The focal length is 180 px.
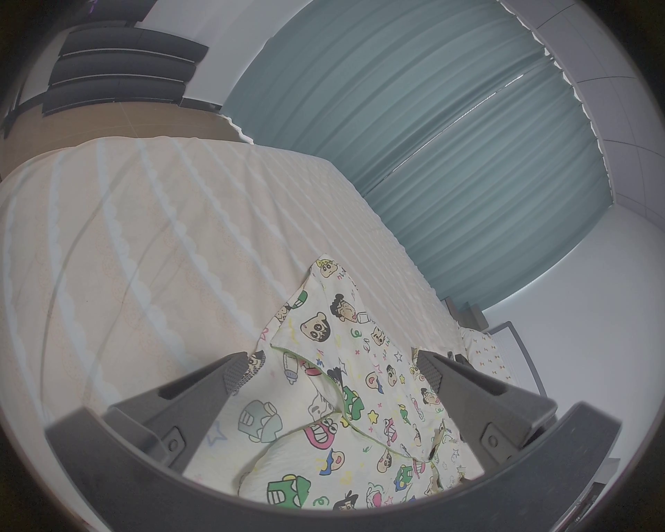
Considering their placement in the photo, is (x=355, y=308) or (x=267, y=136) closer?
(x=355, y=308)

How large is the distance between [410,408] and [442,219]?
138.2 centimetres

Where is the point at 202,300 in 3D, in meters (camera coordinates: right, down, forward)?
(-0.139, 0.038, 0.166)

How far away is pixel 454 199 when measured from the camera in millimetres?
1167

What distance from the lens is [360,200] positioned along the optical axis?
3.329 feet

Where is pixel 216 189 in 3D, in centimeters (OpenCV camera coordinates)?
(-19.9, -13.2, 26.4)

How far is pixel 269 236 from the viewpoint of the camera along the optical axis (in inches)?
11.82

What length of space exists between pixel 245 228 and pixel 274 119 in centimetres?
160.8

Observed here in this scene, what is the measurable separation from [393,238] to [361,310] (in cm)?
87.5

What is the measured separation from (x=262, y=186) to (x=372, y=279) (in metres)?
0.377

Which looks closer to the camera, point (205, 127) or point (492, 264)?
point (205, 127)

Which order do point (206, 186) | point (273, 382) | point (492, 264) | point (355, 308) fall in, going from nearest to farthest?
1. point (273, 382)
2. point (206, 186)
3. point (355, 308)
4. point (492, 264)

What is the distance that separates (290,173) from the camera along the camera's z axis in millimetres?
522

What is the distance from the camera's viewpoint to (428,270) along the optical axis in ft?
4.920

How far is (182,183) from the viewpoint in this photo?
21.3 centimetres

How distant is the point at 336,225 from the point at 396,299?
30.8 cm

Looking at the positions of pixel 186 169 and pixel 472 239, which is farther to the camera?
pixel 472 239

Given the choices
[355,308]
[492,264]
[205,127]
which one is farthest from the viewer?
[492,264]

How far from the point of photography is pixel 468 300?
156.8 centimetres

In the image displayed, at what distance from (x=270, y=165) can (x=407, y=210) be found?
1.168 meters

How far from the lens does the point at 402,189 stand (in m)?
1.259

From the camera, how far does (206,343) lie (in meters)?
0.147

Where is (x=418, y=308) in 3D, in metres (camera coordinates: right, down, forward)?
(0.359, 0.176, 0.689)
